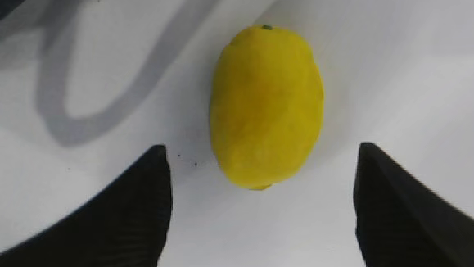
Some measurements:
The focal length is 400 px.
Input: Tell me the distance from the camera to the lemon. I need it in cm.
Output: 16.2cm
Input: gripper aperture needed for the lemon? I need it in cm.
Output: 5.1cm
Input: How long is the lemon please? I need it in cm.
Output: 7.4cm
